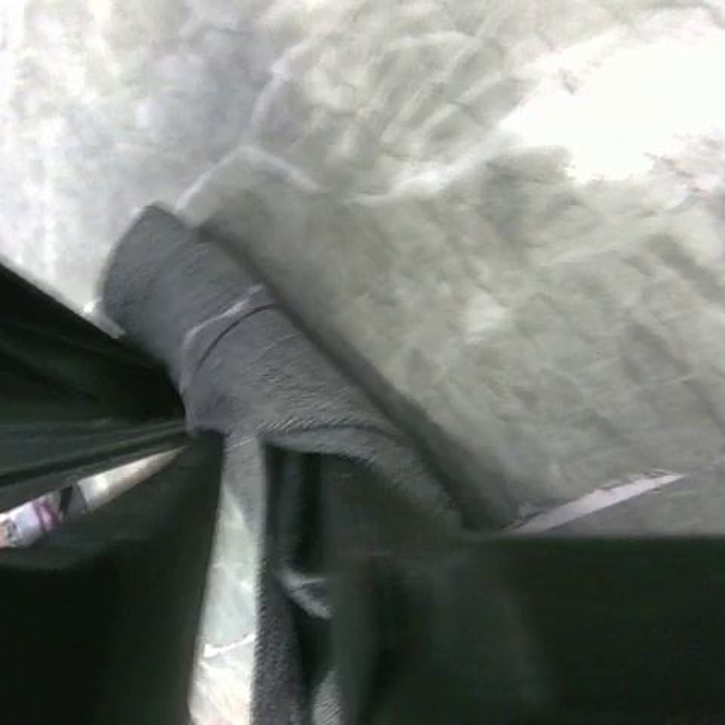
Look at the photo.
**Work out how far the gripper fingertips are from the grey cloth at [252, 378].**
Distance from the claw tips to the grey cloth at [252, 378] is estimated at 0.7 inches.

